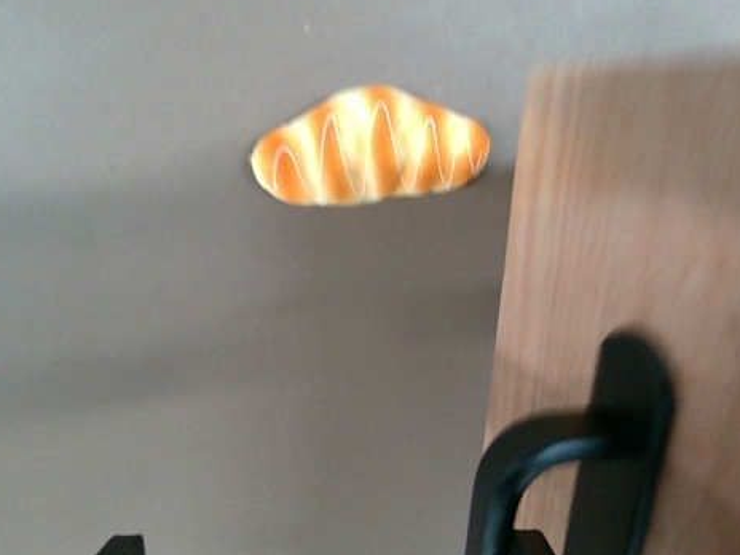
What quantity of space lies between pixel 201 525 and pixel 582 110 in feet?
1.24

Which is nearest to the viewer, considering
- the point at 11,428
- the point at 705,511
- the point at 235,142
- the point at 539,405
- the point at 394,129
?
the point at 705,511

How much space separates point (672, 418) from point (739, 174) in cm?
5.5

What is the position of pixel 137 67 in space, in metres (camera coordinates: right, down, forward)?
(-0.126, -0.113, 0.342)

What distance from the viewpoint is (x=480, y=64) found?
366 millimetres

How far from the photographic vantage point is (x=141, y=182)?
0.36m

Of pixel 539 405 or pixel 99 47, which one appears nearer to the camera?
pixel 539 405

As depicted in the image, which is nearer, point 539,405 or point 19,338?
point 539,405

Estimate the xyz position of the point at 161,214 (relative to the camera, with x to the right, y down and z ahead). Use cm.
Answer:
(-12.2, -3.6, 36.5)

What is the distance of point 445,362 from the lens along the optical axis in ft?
1.36

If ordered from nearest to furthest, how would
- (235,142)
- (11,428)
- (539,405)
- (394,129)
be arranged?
(539,405)
(394,129)
(235,142)
(11,428)

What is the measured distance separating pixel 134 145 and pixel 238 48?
7.9 centimetres

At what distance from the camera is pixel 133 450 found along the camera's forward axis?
0.40 m

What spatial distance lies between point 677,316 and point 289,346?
288mm

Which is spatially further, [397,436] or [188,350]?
[397,436]

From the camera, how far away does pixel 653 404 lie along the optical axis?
14.4 centimetres

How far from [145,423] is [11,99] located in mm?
206

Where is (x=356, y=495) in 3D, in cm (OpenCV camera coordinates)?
(-1.0, 15.6, 43.5)

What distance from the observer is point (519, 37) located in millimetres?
365

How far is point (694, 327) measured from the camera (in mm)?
133

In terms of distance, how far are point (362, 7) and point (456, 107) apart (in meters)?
0.08

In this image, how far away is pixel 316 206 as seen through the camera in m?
0.38

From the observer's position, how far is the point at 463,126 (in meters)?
0.35
